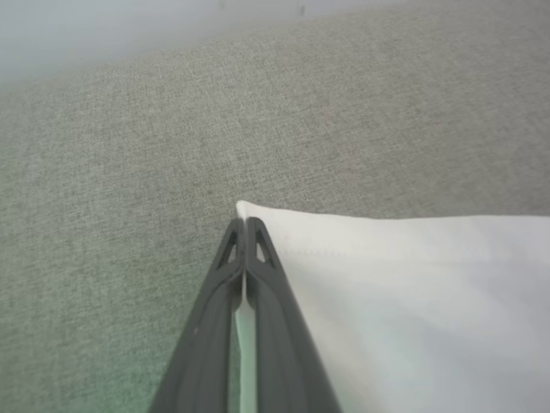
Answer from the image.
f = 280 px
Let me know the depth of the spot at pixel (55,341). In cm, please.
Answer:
8.1 centimeters.
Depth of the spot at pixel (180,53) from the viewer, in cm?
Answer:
15.1 centimeters.
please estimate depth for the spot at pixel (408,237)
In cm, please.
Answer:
11.5 centimeters.
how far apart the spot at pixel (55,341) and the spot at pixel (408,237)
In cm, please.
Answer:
13.4 centimeters.
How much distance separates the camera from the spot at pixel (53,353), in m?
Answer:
0.080 meters.
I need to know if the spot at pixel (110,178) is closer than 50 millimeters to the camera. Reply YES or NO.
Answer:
NO.
